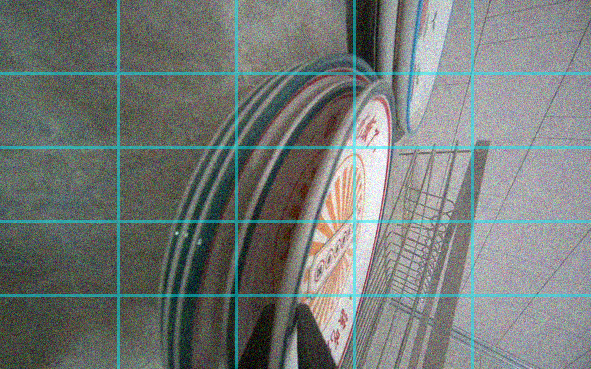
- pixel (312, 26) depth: 4.9 in
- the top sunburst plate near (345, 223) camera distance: 5.8 in
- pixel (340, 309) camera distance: 6.8 in
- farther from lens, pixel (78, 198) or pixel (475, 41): Pixel (475, 41)
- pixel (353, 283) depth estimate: 7.5 in
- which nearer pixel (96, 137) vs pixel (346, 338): Pixel (96, 137)
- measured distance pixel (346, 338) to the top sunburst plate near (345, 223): 4.2 in
